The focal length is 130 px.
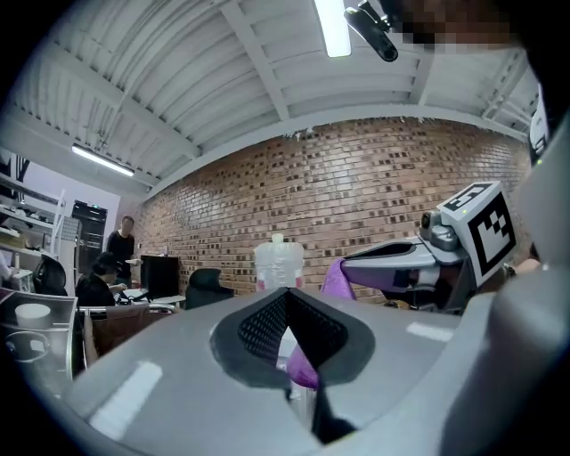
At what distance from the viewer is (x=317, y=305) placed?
0.075 metres

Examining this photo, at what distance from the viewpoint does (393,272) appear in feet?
0.309

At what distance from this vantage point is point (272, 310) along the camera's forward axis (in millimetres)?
80

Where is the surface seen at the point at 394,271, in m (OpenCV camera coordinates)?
(0.095, 0.043, 0.093)

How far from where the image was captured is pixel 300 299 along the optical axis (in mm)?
88

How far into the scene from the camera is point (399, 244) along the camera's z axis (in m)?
0.128

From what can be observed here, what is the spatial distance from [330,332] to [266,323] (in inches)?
1.56

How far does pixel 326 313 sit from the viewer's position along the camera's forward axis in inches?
2.61

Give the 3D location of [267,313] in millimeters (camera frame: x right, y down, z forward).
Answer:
(-11, 59, 76)

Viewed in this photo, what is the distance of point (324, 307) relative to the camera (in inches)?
2.84

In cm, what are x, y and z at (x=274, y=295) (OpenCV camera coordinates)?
(-0.7, 5.5, 9.1)

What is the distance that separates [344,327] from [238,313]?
0.058 meters

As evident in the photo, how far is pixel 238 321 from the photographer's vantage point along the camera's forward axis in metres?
0.059

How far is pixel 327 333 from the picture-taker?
0.063m
